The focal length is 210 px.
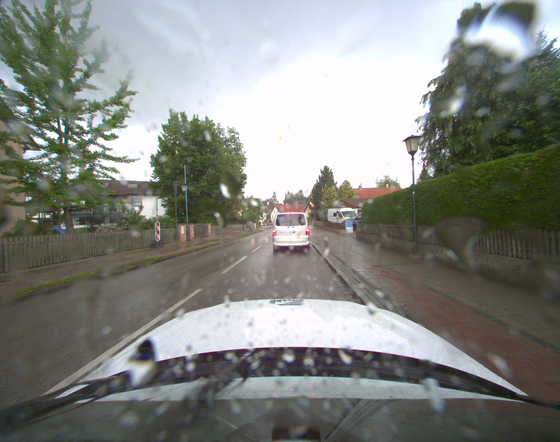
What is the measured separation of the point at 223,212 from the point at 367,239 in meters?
18.2

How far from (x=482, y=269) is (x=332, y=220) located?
23185mm

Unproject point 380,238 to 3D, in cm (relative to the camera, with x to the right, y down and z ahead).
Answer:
(487, 93, 1056)

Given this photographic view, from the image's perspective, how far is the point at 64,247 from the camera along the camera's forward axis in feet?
24.8

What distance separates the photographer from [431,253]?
668 cm

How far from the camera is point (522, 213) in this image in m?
3.98

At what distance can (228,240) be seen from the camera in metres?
18.1

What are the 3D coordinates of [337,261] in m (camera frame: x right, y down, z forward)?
(1.82, 1.39, 7.11)

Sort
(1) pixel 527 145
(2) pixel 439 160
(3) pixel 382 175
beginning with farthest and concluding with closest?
(3) pixel 382 175 → (2) pixel 439 160 → (1) pixel 527 145

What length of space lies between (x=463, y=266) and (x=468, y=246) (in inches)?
21.7

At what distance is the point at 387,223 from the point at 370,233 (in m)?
2.37

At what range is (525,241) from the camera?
3.99 meters

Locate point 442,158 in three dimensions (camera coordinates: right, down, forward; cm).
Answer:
(636, -242, 840)

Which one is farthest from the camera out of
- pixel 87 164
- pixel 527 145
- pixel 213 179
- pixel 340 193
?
pixel 340 193

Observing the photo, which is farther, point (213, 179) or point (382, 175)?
point (382, 175)

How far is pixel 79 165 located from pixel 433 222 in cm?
1280

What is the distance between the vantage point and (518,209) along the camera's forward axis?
406 cm

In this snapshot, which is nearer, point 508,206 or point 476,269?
point 508,206

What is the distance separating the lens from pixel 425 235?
6.97 m

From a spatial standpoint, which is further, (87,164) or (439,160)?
(87,164)

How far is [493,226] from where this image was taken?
4.60 meters

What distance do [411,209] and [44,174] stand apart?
44.6ft

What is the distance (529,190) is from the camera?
12.6ft
